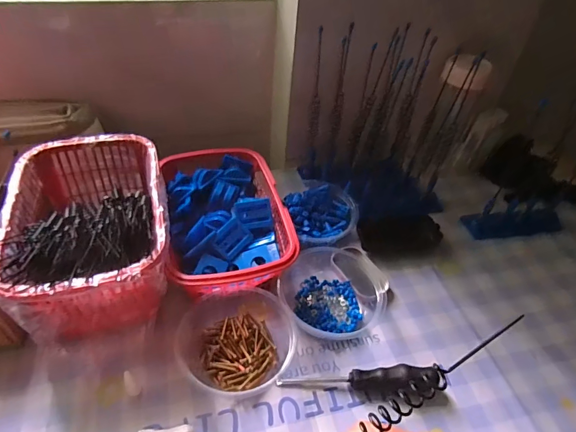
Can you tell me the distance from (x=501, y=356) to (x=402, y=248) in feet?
0.536

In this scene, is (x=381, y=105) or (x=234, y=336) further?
(x=381, y=105)

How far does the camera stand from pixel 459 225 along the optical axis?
56.6 centimetres

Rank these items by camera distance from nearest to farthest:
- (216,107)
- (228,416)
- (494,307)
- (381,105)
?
(228,416), (494,307), (381,105), (216,107)

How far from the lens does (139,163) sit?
0.510 meters

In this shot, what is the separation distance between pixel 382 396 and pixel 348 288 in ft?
0.414

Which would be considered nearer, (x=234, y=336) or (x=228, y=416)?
(x=228, y=416)

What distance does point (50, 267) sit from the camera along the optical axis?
13.29 inches

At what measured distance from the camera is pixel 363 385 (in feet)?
1.260

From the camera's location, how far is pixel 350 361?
1.368 feet

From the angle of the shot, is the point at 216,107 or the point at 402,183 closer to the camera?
the point at 402,183

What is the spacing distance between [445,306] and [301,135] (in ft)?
0.998

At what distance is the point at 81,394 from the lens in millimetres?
371

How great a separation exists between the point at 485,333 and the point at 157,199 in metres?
0.392

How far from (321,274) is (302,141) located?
0.209m

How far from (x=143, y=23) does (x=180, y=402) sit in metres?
0.691

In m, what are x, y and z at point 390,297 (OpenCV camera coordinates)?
(0.124, 0.099, 0.474)

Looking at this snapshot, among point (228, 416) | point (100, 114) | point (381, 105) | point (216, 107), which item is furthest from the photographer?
point (216, 107)

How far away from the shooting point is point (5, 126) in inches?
19.04

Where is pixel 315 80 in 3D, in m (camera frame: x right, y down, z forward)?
(0.037, -0.184, 0.533)

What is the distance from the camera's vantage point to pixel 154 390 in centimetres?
38.1

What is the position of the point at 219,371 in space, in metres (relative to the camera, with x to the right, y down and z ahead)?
(-0.068, 0.154, 0.385)

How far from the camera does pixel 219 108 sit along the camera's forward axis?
868 millimetres
